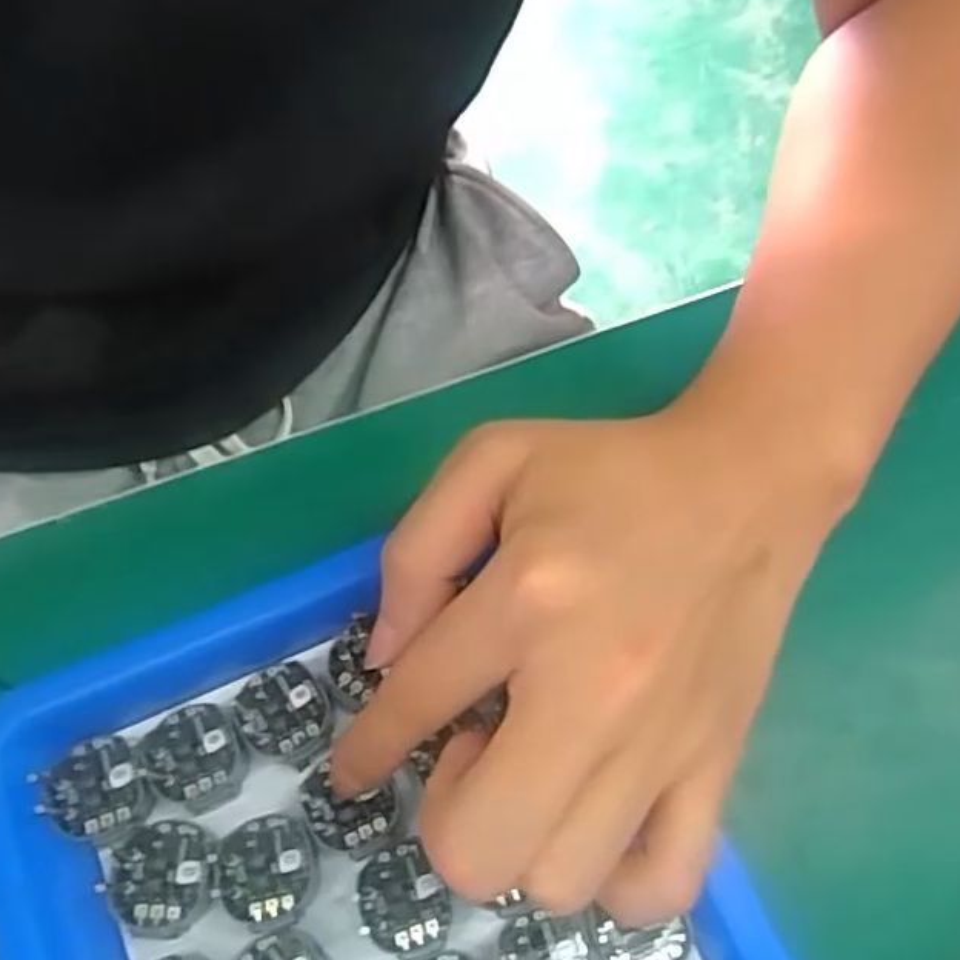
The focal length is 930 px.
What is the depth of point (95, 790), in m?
0.247
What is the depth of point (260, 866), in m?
0.242
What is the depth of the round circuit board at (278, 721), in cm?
25.9
